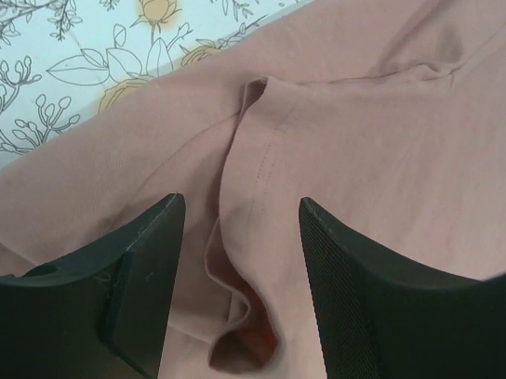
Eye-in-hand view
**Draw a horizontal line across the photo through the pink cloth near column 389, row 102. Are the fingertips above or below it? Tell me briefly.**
The fingertips appear below the pink cloth near column 389, row 102 in the photo.

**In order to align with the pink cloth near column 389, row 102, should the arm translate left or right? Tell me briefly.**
From what I can see, right.

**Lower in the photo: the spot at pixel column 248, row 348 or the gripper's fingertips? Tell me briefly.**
In the photo, the spot at pixel column 248, row 348 appears lower than the gripper's fingertips.

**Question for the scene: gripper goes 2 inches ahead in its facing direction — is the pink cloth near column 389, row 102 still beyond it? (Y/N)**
Y.

